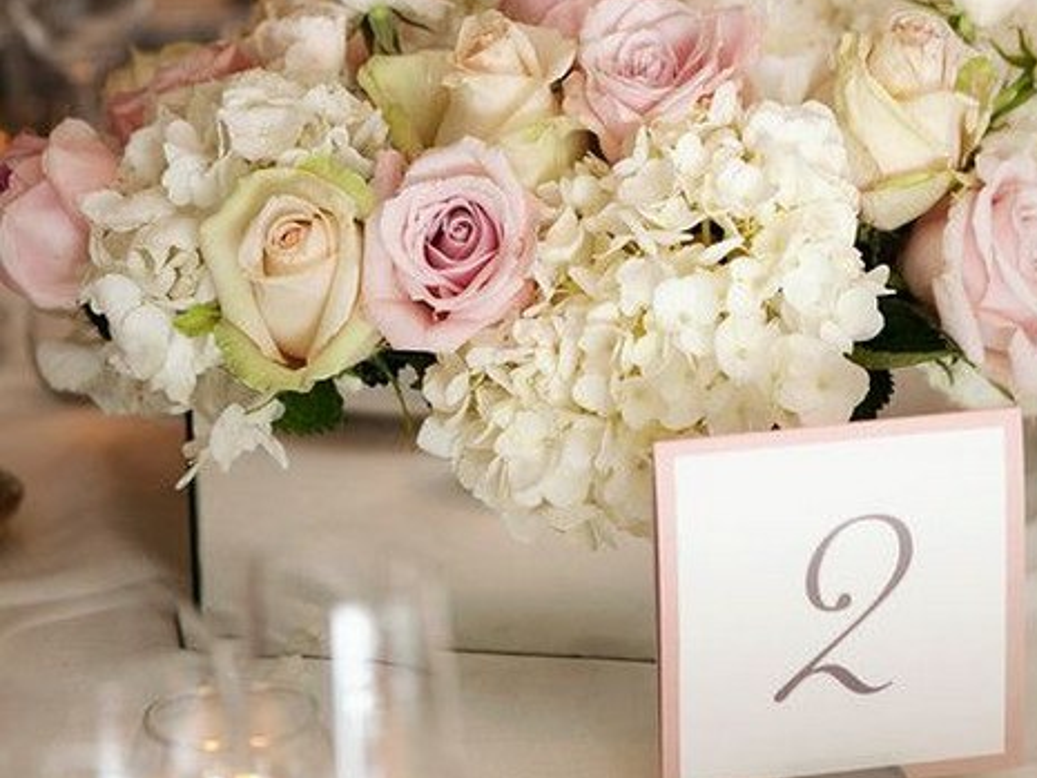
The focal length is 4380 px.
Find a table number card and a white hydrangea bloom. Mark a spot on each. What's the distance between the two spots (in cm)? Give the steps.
Table number card: at (839, 603), depth ≈ 152.3 cm
White hydrangea bloom: at (665, 317), depth ≈ 151.1 cm
Offset in the image plane ≈ 11.7 cm
Depth offset = 152.3 - 151.1 = 1.2 cm
Distance = sqrt(offset in the image plane^2 + depth offset^2) = sqrt(11.7^2 + 1.2^2) = 11.8 cm
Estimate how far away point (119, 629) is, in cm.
167.2
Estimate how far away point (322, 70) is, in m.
1.60
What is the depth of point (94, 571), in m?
1.71
